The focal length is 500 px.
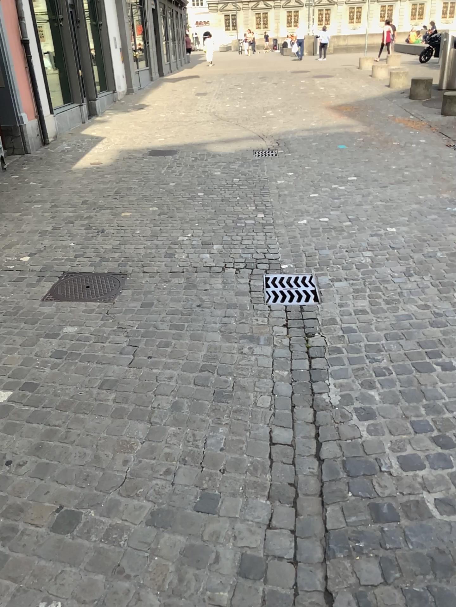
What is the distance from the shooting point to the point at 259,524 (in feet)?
5.96

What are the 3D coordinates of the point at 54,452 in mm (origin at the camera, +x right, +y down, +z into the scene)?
(-737, 668, 2152)

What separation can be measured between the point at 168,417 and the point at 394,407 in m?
1.05

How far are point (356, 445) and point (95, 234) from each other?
332 centimetres

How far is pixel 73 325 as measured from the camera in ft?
10.4

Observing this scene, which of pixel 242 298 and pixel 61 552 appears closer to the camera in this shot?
pixel 61 552

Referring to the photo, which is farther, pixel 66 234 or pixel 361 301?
pixel 66 234

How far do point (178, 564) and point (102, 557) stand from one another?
262 mm

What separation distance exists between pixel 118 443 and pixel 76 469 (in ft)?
0.69

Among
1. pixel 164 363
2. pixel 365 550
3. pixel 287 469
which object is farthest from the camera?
pixel 164 363

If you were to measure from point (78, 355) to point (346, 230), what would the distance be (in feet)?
8.94

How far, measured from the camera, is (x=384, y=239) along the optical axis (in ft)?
14.0

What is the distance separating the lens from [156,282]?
3.74 m

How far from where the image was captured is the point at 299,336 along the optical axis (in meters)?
2.98

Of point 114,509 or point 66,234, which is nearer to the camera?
point 114,509

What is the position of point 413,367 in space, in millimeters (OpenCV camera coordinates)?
(962, 366, 2602)

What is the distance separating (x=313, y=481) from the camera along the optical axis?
1986 millimetres

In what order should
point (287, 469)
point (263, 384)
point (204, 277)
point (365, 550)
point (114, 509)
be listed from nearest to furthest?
point (365, 550) < point (114, 509) < point (287, 469) < point (263, 384) < point (204, 277)

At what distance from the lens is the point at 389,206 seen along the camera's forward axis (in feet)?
16.3

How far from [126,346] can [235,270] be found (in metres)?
1.26

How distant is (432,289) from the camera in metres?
3.37

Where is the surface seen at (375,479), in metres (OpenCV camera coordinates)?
(0.58, 0.71, 1.96)

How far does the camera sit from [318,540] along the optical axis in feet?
5.72
